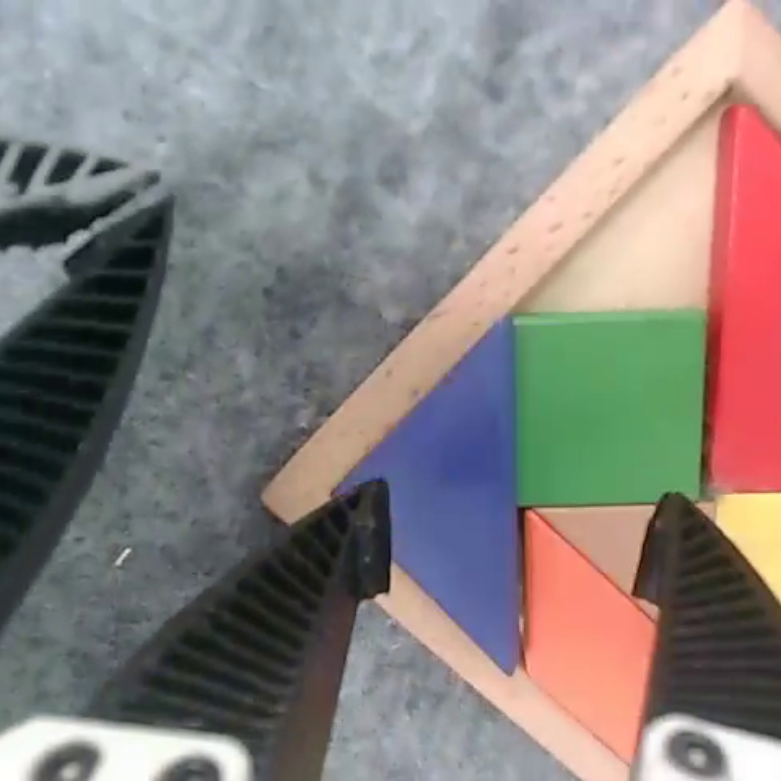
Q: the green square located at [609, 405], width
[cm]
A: Around 3.4 cm
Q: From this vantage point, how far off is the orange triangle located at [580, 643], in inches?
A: Around 5.7 in
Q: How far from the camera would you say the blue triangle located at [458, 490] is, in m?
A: Around 0.139 m
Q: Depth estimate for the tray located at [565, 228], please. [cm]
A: Around 13.2 cm
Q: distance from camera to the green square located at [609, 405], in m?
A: Around 0.136 m
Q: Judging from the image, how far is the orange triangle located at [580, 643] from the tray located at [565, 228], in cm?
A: Around 8.0 cm
